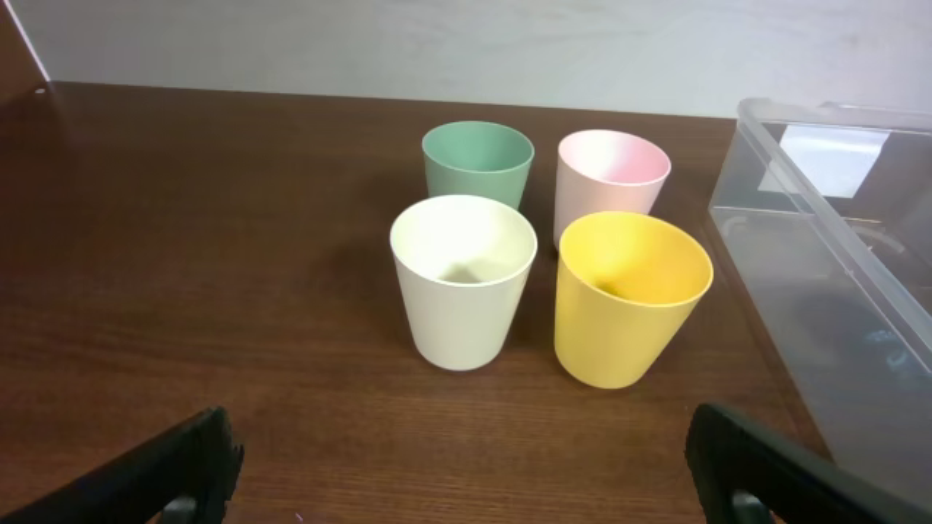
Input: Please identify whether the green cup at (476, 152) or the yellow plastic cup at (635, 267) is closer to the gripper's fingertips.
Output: yellow plastic cup
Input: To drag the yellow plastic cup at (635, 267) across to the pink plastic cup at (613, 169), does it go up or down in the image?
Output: up
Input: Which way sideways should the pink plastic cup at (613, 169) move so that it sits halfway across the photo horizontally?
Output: left
